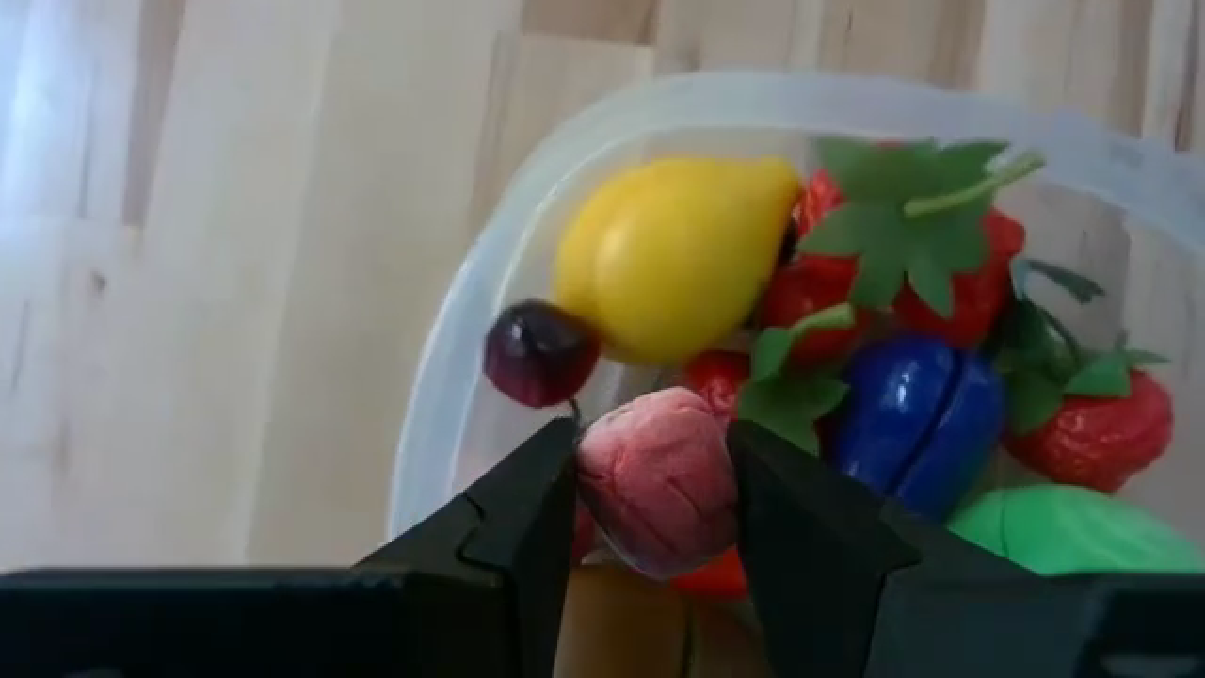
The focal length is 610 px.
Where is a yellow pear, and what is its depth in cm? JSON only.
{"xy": [669, 255], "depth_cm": 11.7}
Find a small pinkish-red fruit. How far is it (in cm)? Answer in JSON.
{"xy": [658, 488], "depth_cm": 9.0}
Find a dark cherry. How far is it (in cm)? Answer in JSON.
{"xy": [541, 353], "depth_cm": 11.5}
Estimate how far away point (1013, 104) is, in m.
0.17
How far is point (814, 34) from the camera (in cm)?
16.8
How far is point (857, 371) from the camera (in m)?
0.12
